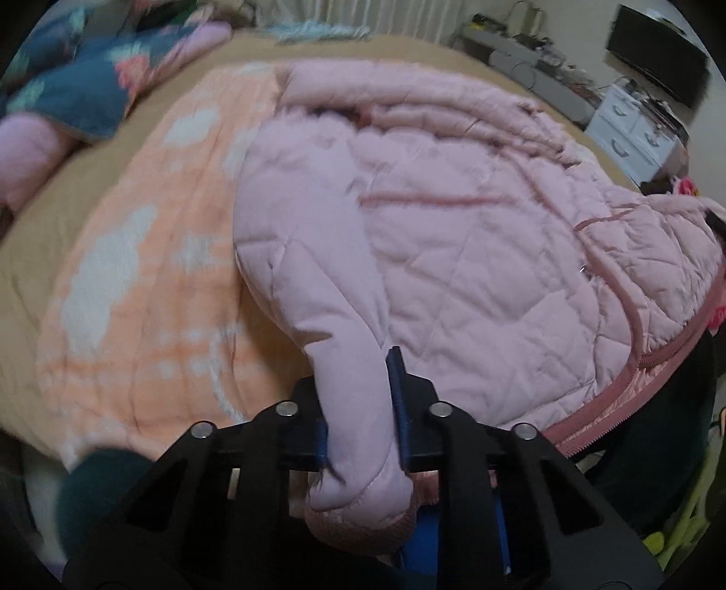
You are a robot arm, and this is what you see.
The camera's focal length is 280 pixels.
camera to the pink quilted jacket at (x=453, y=217) distance pls
Measure in cm.
18.7
